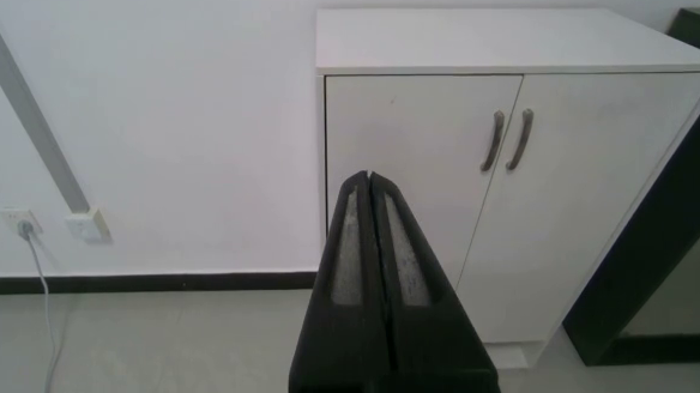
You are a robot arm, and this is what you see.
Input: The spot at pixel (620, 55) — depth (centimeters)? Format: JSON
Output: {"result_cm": 51.7}
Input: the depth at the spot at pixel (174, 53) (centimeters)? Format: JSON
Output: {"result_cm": 70.7}
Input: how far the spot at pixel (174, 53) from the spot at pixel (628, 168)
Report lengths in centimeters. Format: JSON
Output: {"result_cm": 77.1}
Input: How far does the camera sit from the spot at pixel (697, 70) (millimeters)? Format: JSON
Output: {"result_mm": 505}
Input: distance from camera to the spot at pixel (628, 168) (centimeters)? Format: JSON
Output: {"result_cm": 59.5}
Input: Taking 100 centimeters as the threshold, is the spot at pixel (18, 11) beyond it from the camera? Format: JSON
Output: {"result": false}
